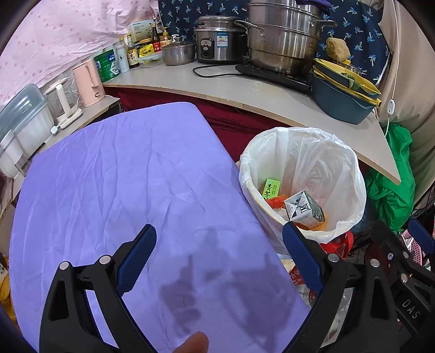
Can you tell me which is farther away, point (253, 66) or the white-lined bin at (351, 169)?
Point (253, 66)
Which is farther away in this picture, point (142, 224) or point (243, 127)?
Point (243, 127)
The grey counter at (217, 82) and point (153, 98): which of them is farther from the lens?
Point (153, 98)
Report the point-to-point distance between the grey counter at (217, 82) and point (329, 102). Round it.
About 14 inches
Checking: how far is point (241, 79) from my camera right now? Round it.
About 20 inches
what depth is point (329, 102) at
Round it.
About 14 inches
